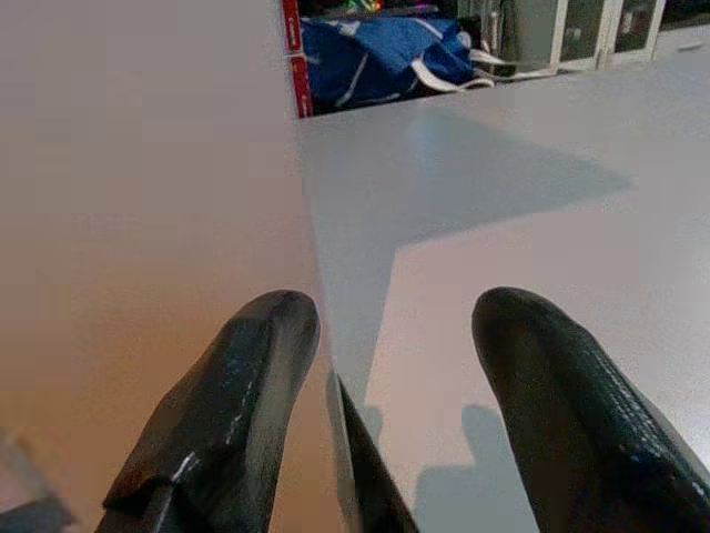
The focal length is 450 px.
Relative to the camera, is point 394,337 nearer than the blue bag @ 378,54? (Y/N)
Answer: Y.
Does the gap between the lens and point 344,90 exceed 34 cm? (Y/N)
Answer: Y.
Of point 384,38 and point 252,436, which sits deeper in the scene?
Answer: Point 384,38.
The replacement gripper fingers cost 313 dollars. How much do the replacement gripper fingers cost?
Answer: 313 dollars
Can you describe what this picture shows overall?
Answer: Two dark, glossy gripper fingers reach in from the bottom, over a pale, smooth surface with shadows on it. A plain panel or surface with a warm tint fills the left side. At the top, a blue bag with white straps sits near some red edging and white-framed panels.
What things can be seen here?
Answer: Two black gripper fingers, a pale surface, a blue bag with white straps, a red strip and some white-framed panels are in view.
